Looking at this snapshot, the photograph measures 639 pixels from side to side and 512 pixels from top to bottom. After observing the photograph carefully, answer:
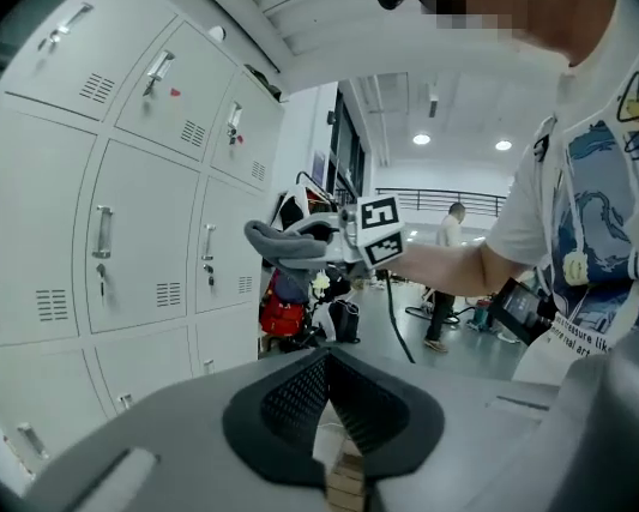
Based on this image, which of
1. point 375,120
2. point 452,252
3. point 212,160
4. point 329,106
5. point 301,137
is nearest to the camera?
point 452,252

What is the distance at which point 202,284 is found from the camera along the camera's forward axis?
0.503 m

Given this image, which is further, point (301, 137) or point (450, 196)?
point (450, 196)

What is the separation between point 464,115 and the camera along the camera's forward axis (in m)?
3.299

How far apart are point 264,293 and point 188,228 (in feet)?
3.417

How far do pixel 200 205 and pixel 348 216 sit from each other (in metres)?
0.455

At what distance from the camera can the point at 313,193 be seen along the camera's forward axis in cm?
150.8

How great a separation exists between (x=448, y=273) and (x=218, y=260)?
25.08 inches

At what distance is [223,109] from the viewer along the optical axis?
471mm

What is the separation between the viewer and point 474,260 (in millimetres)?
307

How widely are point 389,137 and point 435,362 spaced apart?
21.096ft

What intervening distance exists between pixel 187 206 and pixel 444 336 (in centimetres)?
280.9

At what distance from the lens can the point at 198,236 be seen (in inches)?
19.01

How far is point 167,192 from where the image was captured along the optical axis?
0.381m

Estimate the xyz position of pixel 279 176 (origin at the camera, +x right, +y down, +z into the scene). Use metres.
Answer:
(-0.356, -0.708, 1.537)

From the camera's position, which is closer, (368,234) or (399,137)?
(368,234)

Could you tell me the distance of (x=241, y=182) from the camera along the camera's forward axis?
23.88 inches

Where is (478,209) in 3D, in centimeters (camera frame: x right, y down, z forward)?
(535.2, -163.2, 477.7)

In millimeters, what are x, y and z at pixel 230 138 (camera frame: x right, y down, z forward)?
(-303, -399, 525)

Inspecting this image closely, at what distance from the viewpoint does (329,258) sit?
26.7cm

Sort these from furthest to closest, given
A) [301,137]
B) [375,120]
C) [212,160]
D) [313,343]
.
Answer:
[375,120], [301,137], [313,343], [212,160]

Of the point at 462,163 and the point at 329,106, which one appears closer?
the point at 329,106

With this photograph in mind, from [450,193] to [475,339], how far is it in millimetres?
5327
